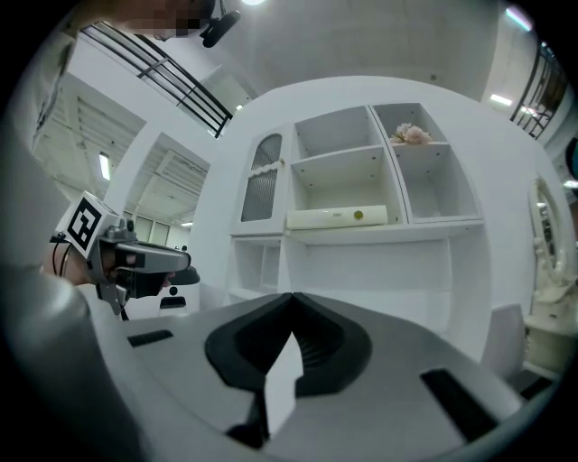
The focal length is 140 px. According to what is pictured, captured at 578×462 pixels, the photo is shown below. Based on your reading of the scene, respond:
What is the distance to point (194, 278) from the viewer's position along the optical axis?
79.3 cm

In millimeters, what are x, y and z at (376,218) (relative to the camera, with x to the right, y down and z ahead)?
(248, -27, 360)

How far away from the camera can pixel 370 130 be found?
52.9cm

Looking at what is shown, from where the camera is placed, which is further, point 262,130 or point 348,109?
point 262,130

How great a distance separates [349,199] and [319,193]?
16.9 centimetres

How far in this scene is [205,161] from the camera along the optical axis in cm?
161.3

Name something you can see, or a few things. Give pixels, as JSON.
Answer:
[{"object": "arched glass door", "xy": [263, 185]}, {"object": "shelf", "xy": [424, 232]}]

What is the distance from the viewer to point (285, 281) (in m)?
0.47

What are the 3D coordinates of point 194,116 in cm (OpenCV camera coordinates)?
(-155.5, -180.2, 155.6)

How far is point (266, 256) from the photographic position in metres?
0.77

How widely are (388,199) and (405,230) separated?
0.556ft

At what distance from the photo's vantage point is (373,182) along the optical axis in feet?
1.98

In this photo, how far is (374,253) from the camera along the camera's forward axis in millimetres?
538

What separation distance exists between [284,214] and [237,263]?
335 millimetres

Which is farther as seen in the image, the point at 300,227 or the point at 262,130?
the point at 262,130

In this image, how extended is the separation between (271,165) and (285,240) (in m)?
0.37

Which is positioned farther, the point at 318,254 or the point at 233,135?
the point at 233,135

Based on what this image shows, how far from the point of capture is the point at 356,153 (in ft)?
1.54
